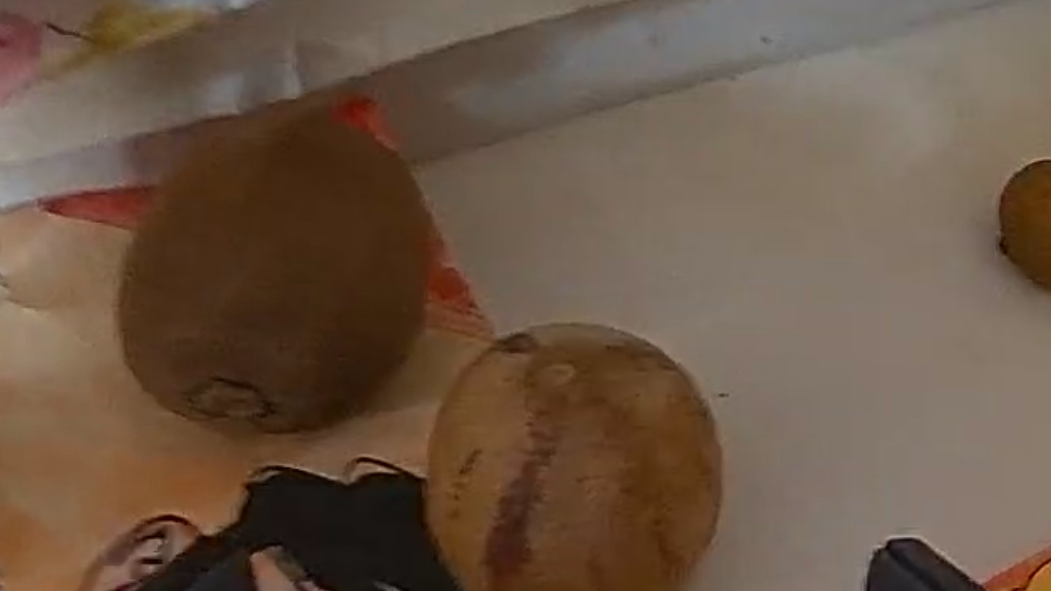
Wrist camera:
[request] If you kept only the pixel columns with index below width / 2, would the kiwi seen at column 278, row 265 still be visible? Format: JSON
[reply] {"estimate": "yes"}
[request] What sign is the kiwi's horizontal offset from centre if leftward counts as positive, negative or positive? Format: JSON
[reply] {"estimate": "positive"}
